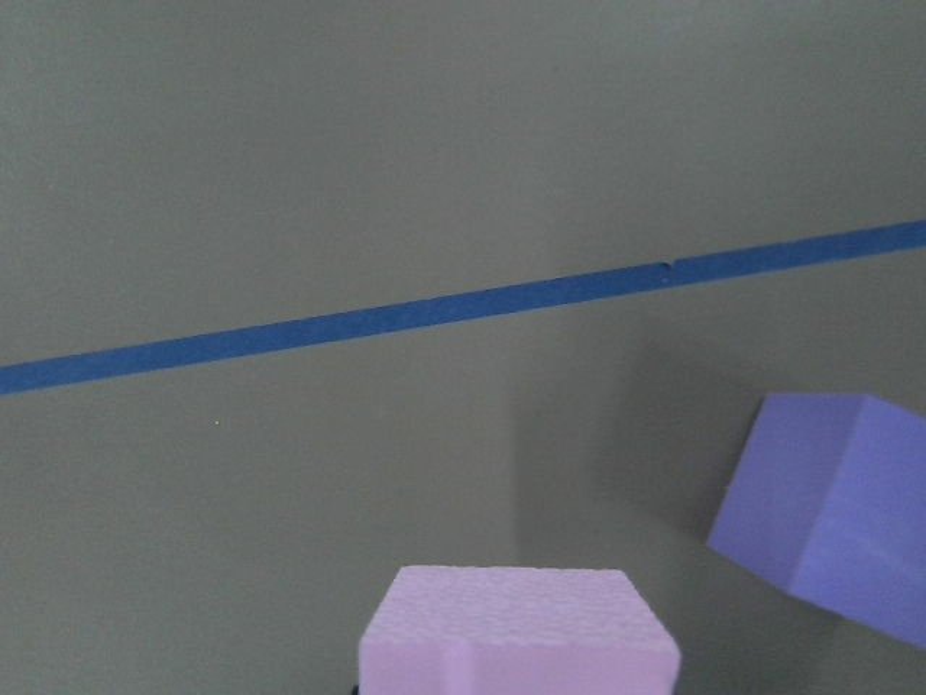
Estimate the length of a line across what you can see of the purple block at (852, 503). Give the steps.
Real size ≈ 5.9 cm
Endpoints: (813, 601), (892, 406)
Size in pixels = sqrt((892 - 813)^2 + (601 - 406)^2) = 210 px
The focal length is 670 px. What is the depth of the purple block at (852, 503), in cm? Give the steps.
Distance from the camera = focal length * real size / size in pixels = 670 * 5.9 / 210 = 18.8 cm
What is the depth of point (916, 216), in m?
0.254
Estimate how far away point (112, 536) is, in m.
0.241
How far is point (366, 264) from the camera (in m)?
0.247
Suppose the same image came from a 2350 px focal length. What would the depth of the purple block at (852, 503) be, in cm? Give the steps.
Distance from the camera = focal length * real size / size in pixels = 2350 * 5.9 / 210 = 66.0 cm
